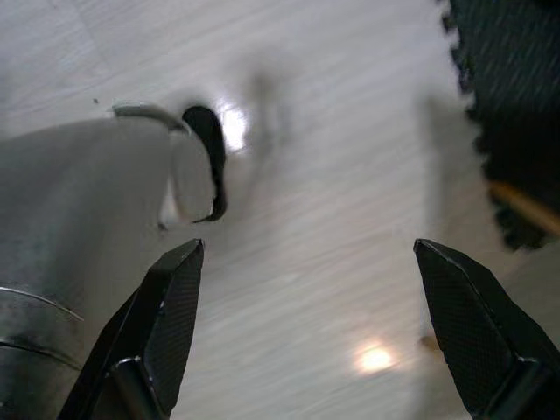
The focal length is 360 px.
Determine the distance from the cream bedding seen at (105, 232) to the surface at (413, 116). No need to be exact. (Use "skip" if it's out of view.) skip
